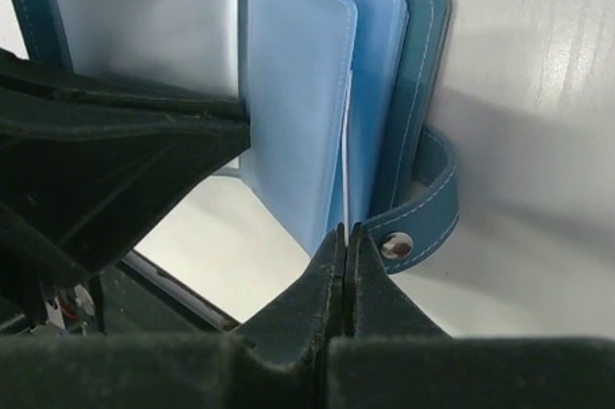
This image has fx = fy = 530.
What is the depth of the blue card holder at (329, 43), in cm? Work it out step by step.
True span ≈ 14.5 cm
Edges: (17, 15), (447, 141)
Apparent span = √((447 − 17)² + (141 − 15)²) = 448 px
Distance from the camera = focal length × true span / apparent span = 530 × 14.5 / 448 = 17.2 cm
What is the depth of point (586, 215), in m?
0.147
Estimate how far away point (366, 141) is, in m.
0.172
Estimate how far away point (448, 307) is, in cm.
19.2
